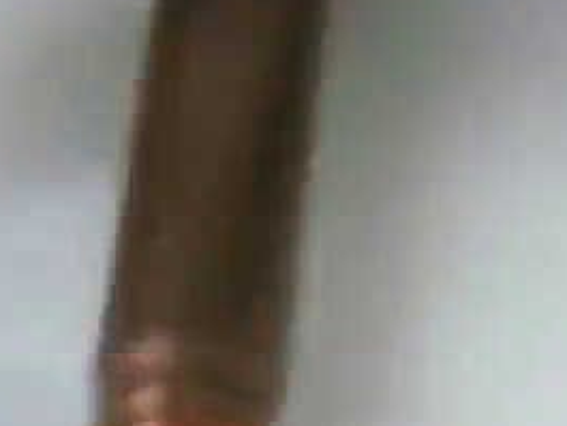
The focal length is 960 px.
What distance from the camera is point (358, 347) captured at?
0.152 meters

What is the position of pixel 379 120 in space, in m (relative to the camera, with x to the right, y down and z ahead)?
(0.013, -0.013, 0.137)

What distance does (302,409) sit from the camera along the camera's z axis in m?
0.156

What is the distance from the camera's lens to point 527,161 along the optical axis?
14.1cm

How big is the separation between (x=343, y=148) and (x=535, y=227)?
0.033m

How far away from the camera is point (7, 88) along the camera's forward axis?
0.129 metres

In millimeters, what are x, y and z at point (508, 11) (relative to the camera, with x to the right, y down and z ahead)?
(30, -27, 132)

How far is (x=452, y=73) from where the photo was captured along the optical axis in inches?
5.30

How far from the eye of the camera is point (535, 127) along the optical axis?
139 millimetres

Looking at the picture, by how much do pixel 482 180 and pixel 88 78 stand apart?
58 millimetres

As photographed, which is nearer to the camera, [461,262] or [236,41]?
[236,41]

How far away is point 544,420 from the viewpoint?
0.527 feet

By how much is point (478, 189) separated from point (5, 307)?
0.072 meters

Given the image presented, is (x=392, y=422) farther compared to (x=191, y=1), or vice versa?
(x=392, y=422)

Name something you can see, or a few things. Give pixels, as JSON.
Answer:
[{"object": "bolt", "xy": [212, 245]}]

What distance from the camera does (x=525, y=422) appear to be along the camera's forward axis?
0.161 m

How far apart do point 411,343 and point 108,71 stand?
63mm
